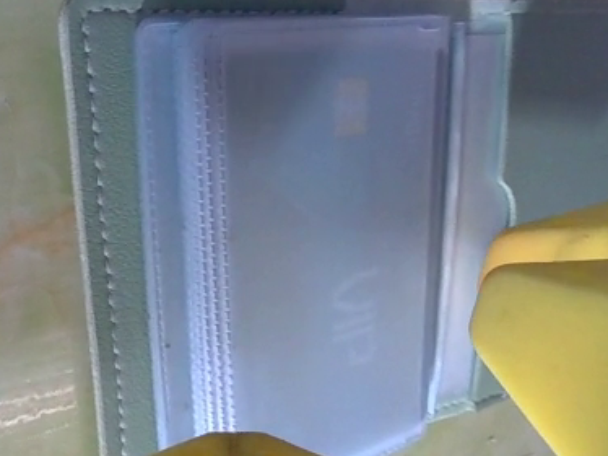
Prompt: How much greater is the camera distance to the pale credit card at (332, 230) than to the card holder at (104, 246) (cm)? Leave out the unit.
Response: 2.3

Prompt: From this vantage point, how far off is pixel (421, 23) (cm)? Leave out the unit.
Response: 12.9

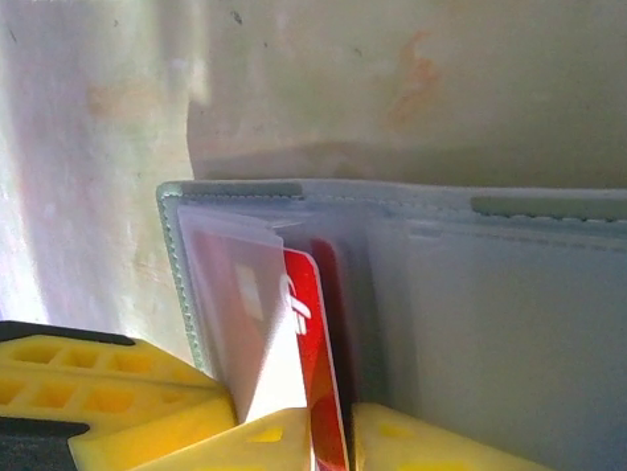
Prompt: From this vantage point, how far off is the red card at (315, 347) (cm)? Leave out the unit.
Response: 8.5

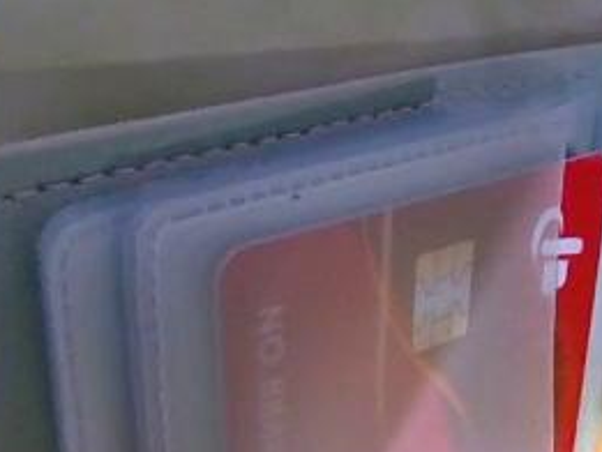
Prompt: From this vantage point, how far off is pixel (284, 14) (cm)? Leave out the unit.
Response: 8.8

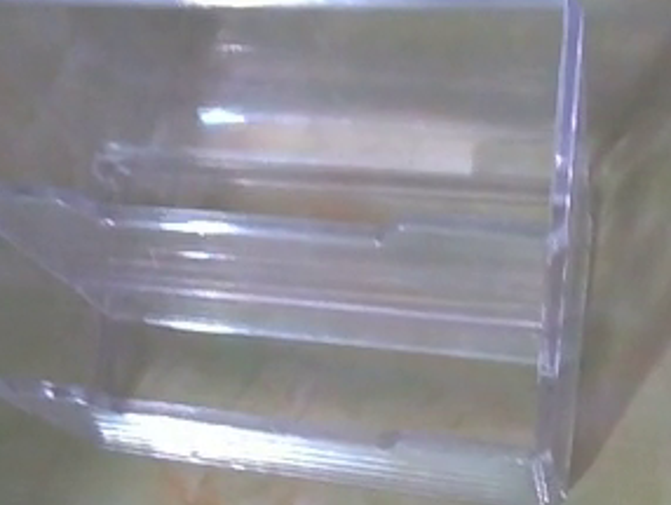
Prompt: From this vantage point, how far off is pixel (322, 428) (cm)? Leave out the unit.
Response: 19.3

